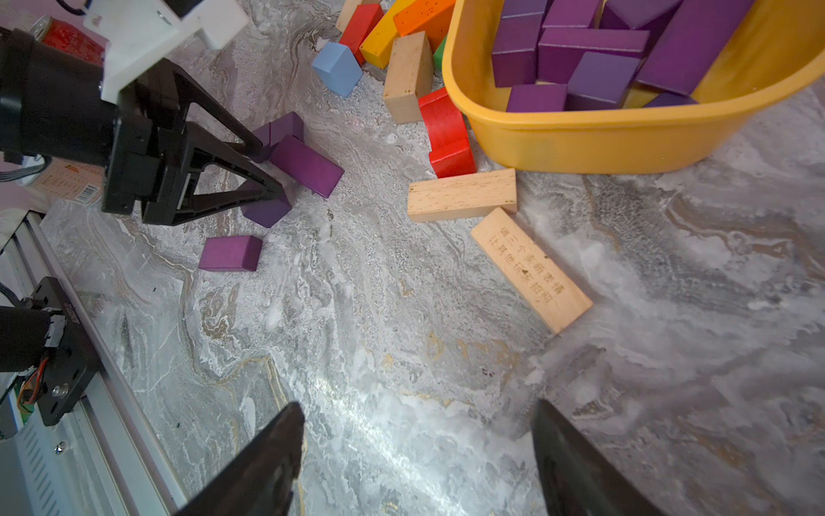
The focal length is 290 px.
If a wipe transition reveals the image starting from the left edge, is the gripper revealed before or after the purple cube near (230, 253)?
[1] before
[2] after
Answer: 2
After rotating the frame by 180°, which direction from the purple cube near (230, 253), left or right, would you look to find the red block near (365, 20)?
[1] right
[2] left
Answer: 2
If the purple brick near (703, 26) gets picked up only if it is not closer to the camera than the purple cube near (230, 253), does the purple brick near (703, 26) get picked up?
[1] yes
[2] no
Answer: 2
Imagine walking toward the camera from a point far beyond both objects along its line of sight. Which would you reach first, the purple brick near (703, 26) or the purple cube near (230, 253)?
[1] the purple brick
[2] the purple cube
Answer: 2
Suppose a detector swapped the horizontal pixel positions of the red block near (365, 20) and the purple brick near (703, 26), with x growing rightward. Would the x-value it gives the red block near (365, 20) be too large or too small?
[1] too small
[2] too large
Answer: 2
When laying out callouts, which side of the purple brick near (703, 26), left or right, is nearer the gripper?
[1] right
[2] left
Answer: 2
